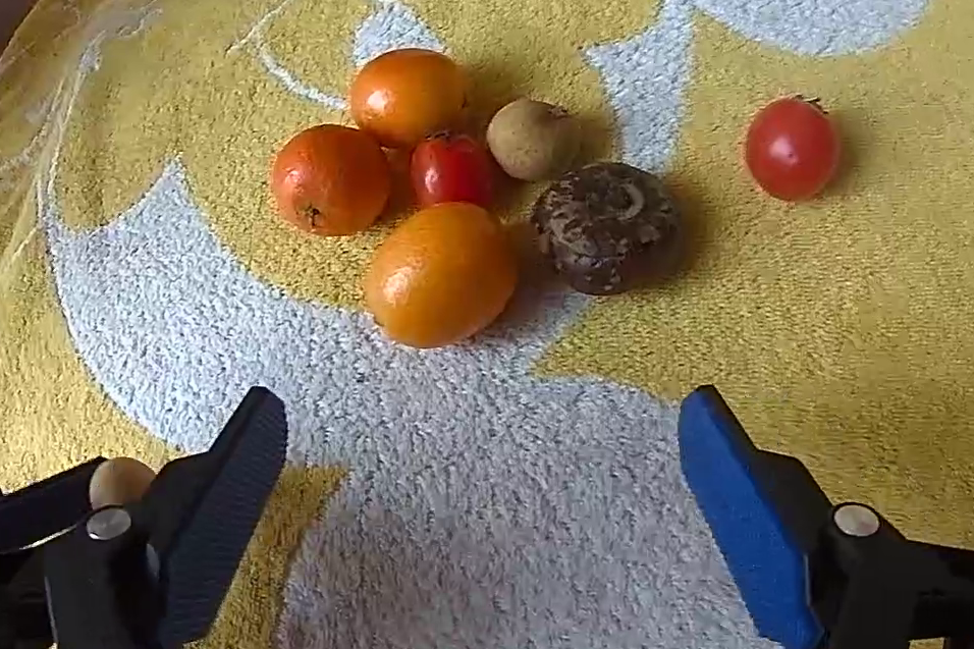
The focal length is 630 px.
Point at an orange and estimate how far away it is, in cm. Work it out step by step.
Position in the image: (441, 276)
Opposite edges: (379, 324), (503, 229)
Size in the image = √((503 - 379)² + (324 - 229)²) = 156 px
True size ≈ 4.4 cm
Depth = focal length · true size / size in the image = 630 · 4.4 / 156 = 17.8 cm
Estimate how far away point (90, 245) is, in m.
0.263
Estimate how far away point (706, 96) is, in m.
0.202
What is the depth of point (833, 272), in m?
0.164
